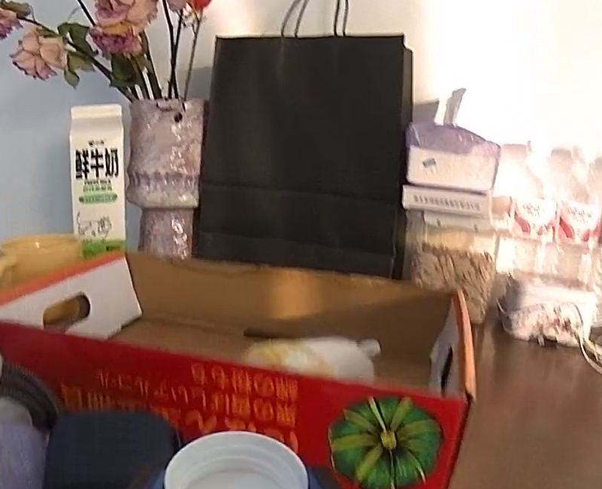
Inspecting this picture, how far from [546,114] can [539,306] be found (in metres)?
0.26

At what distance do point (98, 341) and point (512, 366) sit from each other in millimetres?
378

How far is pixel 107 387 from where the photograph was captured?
31.0cm

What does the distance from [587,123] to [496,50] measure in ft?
0.49

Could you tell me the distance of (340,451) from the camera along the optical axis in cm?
27.8

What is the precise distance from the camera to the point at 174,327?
0.53 m

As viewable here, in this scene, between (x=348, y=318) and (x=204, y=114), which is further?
(x=204, y=114)

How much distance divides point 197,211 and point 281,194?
13.5 cm

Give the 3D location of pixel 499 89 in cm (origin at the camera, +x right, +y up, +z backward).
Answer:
(26.0, 21.1, -68.6)

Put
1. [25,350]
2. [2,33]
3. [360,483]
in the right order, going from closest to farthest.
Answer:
[360,483] < [25,350] < [2,33]

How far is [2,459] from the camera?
0.769 feet

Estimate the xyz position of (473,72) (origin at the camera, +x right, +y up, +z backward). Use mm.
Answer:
(228, 232, -694)

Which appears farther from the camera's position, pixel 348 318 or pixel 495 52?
pixel 495 52

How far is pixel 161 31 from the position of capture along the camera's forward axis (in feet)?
2.44

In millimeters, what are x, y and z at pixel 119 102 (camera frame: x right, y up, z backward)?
(-285, 238, -856)

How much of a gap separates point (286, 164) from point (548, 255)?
0.34 meters

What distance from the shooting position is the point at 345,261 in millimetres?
667

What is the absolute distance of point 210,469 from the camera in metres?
0.12

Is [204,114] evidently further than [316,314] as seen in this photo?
Yes

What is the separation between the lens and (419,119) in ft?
2.38

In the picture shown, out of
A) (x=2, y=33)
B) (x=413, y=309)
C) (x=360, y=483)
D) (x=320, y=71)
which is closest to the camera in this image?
(x=360, y=483)

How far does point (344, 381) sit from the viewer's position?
270 millimetres

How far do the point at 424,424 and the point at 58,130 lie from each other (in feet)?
2.81
